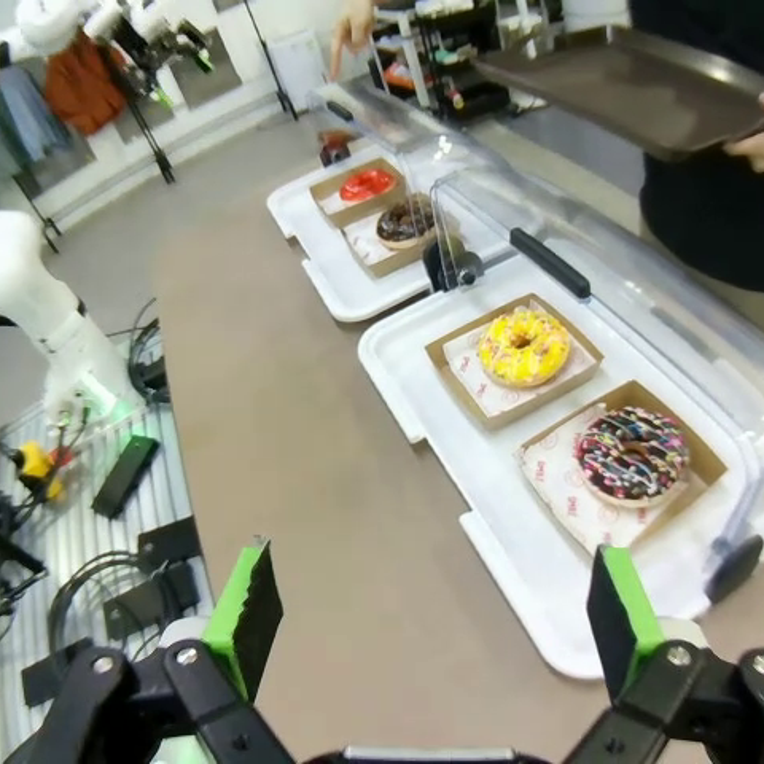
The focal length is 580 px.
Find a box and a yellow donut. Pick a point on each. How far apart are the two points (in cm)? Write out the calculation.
Box: at (492, 405), depth ≈ 57.2 cm
Yellow donut: at (524, 346), depth ≈ 58.3 cm
Offset in the image plane ≈ 6.9 cm
Depth offset = 58.3 - 57.2 = 1.1 cm
Total distance = √(offset in the image plane² + depth offset²) = √(6.9² + 1.1²) = 7.0 cm
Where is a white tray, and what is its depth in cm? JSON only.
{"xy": [538, 565], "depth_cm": 45.2}
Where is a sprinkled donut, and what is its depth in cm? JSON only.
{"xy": [634, 452], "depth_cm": 45.3}
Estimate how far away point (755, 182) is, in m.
0.558
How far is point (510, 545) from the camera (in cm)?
47.2
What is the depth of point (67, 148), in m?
3.319
